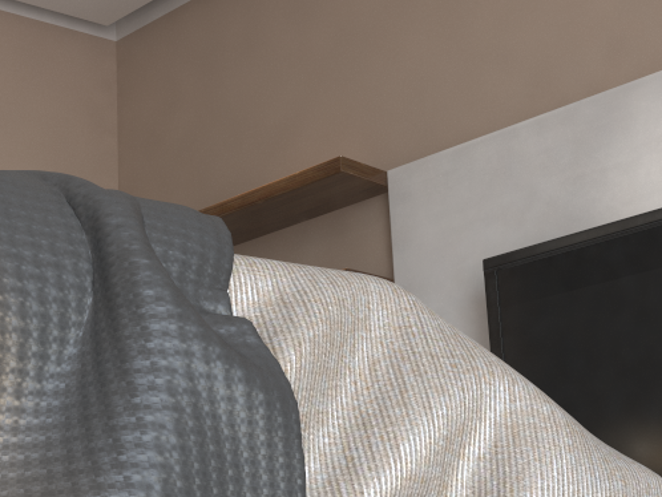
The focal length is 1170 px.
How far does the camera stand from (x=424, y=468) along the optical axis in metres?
0.57

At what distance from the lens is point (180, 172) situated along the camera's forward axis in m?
4.20

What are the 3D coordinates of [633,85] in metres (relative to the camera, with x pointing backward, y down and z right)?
(-2.90, -0.41, 0.76)

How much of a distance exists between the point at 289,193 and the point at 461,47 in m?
0.65

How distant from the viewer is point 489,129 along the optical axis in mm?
3252

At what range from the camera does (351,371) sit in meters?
0.61

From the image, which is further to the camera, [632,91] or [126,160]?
[126,160]

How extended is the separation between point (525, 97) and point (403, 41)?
52cm

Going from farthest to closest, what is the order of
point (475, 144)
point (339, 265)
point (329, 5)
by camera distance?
point (329, 5)
point (339, 265)
point (475, 144)

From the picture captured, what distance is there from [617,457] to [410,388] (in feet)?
0.45

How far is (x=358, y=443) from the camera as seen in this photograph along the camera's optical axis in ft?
1.86

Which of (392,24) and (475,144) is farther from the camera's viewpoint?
(392,24)

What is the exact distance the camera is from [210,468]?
0.48 metres

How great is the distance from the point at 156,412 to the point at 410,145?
3.02m

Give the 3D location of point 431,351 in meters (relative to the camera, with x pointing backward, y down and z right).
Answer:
(-0.63, 0.06, 0.05)

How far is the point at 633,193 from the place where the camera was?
2.84 meters

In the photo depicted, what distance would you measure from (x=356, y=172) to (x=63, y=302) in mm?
2857

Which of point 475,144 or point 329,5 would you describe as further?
point 329,5

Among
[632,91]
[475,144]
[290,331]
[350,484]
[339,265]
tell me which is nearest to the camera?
[350,484]

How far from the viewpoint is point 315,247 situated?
366 cm

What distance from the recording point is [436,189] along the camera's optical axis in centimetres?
330

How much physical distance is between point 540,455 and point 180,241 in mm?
214

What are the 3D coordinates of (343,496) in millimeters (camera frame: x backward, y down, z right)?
(-534, 114, 6)
